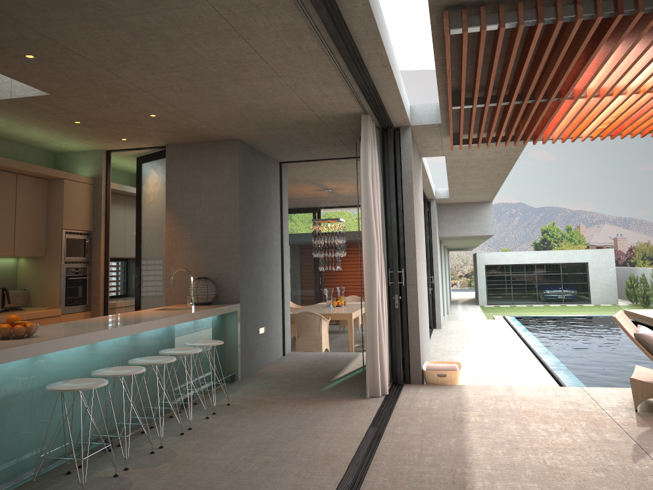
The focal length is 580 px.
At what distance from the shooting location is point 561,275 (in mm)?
30402

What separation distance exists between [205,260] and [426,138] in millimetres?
3240

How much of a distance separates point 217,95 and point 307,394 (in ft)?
10.5

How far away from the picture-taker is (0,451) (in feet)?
12.0

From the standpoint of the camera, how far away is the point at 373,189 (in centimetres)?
632

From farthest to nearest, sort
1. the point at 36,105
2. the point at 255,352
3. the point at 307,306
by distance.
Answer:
the point at 307,306, the point at 255,352, the point at 36,105

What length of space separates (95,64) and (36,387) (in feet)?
7.91

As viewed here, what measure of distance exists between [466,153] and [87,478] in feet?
21.8

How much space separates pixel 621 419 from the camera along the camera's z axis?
16.6 feet

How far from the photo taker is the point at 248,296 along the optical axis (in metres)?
7.48

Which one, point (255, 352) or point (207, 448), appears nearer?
point (207, 448)

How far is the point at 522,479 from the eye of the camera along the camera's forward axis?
3.77m

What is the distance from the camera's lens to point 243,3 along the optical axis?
11.4 ft

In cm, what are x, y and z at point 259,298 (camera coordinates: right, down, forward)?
(-90, 71, 791)

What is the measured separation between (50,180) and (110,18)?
162 inches

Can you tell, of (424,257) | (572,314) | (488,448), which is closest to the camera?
(488,448)

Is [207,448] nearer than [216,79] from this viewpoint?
Yes

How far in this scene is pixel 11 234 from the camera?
21.5 ft

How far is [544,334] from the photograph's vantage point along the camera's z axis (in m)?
13.2

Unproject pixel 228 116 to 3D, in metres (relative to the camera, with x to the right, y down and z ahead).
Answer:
(-1.05, -1.38, 6.14)

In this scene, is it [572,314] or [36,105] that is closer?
[36,105]

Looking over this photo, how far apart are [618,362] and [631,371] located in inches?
30.7

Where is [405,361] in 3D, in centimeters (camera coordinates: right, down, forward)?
(90, 131, 675)
